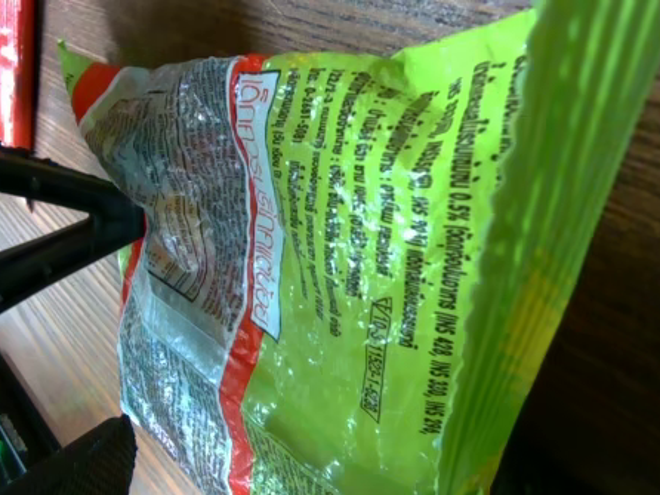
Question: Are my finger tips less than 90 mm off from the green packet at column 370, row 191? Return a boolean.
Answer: true

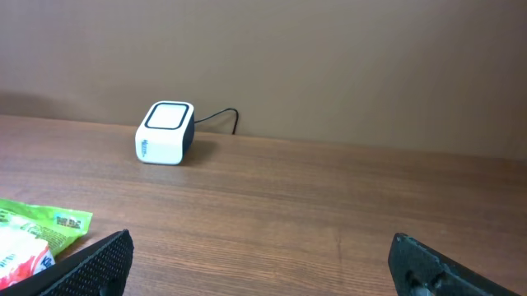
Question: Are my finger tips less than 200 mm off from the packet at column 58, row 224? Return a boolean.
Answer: false

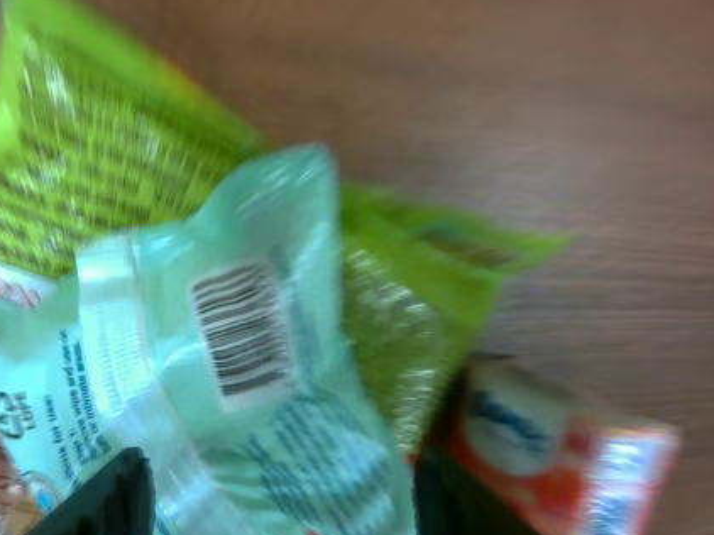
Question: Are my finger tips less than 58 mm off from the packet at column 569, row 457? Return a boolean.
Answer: false

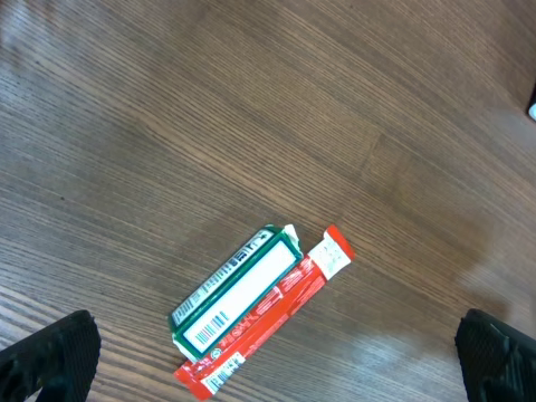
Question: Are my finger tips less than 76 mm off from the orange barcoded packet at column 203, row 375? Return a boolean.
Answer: false

